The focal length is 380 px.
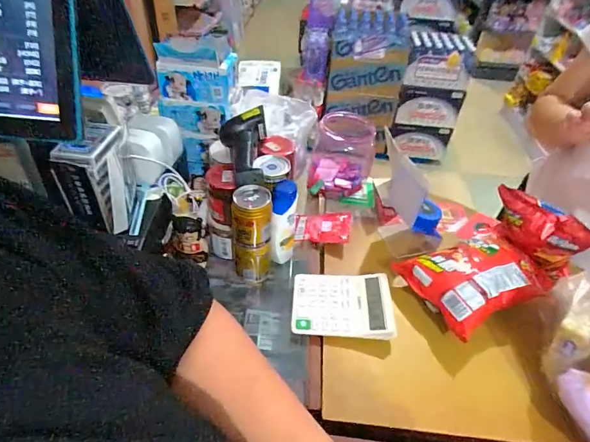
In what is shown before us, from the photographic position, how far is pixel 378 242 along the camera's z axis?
0.759m

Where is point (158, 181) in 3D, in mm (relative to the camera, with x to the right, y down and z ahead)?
(-249, -72, 679)

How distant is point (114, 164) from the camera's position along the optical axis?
1.776 ft

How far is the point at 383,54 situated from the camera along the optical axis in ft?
7.349

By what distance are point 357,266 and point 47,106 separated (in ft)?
1.755

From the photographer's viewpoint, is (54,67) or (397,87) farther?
(397,87)

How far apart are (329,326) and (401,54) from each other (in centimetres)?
223.9

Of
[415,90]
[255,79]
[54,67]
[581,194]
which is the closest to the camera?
[54,67]

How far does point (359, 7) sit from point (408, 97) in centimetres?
58.9

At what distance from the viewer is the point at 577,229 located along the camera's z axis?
0.618 metres

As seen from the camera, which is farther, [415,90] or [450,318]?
[415,90]

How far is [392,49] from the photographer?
2.294 m

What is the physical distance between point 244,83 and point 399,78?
1.496 metres

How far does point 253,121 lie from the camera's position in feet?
2.159

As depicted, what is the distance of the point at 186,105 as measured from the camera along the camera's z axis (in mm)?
744

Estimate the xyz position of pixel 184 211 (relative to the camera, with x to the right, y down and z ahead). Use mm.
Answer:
(-196, -17, 663)

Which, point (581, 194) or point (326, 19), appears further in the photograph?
point (326, 19)

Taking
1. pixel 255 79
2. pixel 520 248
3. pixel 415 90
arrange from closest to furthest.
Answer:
pixel 520 248 < pixel 255 79 < pixel 415 90

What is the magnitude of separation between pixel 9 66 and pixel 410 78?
2213 mm

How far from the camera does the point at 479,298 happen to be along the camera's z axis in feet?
1.921

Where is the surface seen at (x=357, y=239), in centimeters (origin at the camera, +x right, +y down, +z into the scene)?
(12.2, 3.8, 74.5)

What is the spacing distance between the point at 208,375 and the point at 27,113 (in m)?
0.357

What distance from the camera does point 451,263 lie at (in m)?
0.627
